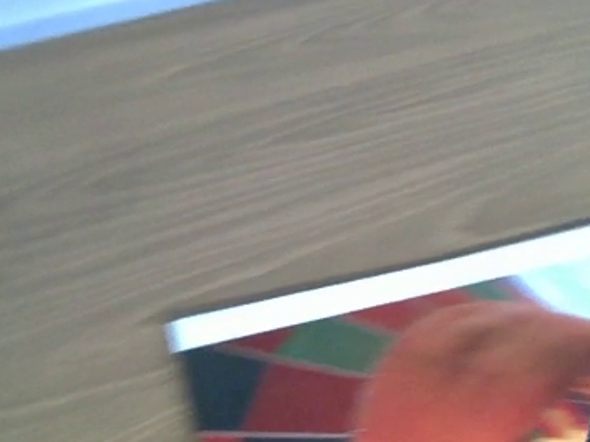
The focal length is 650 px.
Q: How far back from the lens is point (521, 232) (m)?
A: 0.391
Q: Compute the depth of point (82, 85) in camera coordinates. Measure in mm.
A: 412
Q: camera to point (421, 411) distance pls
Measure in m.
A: 0.325
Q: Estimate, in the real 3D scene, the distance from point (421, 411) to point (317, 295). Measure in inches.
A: 3.1
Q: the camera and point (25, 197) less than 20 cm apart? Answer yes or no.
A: no
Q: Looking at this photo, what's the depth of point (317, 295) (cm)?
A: 35.3
